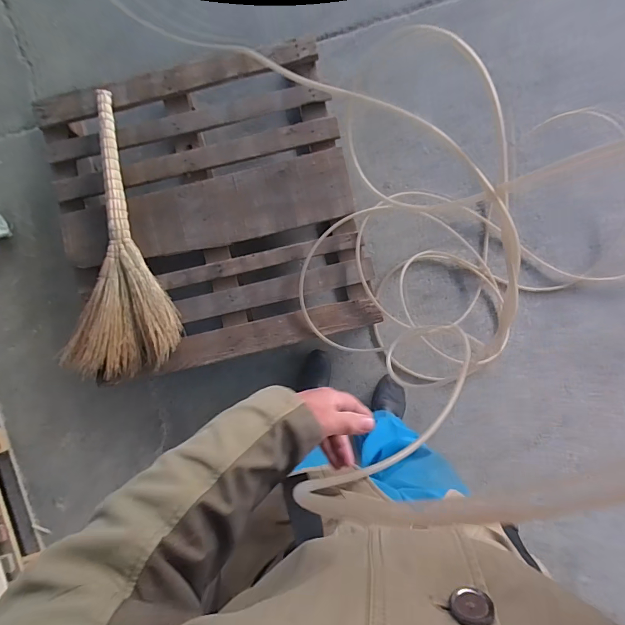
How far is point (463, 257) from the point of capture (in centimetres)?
122.6

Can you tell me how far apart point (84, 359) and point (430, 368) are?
3.536 feet

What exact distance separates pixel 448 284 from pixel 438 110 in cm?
57.7

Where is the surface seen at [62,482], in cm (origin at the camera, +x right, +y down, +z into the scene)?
(-89.3, 60.7, 138.2)

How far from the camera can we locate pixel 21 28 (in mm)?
1490

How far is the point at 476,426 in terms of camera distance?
49.06 inches

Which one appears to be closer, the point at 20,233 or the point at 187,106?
the point at 187,106

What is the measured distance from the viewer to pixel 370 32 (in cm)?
128.4

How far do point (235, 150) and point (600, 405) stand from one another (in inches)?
55.11

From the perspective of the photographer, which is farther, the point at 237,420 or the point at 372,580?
the point at 237,420

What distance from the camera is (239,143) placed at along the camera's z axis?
117.3 centimetres

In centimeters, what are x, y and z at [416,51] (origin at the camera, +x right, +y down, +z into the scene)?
(33.5, -84.1, 124.9)

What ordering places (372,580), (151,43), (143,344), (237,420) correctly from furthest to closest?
(151,43) → (143,344) → (237,420) → (372,580)

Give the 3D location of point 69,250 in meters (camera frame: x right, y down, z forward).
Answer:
(-0.779, -0.199, 1.241)

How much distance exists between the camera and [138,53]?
60.39 inches

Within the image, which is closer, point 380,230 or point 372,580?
point 372,580

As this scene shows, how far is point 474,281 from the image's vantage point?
1.227 m

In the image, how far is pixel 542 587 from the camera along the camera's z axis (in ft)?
0.740

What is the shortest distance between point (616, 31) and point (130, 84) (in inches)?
60.43

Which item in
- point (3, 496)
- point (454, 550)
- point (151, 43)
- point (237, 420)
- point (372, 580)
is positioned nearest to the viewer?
point (372, 580)

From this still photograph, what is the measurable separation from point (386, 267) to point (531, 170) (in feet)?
1.753

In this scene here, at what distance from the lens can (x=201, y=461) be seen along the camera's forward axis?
374 millimetres

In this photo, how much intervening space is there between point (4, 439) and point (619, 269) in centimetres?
212.2
